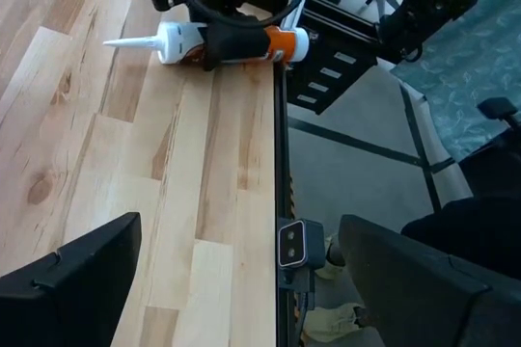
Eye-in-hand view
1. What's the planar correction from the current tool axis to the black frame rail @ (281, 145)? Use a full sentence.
The in-plane displacement from the gripper axis to the black frame rail @ (281, 145) amounts to 0.074 m right and 0.051 m down.
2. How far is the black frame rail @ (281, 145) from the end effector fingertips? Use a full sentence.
The distance from the fingertips to the black frame rail @ (281, 145) is 0.336 m.
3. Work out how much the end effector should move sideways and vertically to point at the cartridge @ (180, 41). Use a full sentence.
For a straight-on approach to the cartridge @ (180, 41), shift the end effector 0.058 m left and 0.080 m up.
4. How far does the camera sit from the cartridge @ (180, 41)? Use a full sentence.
From where the picture was taken, the cartridge @ (180, 41) is about 0.379 m away.
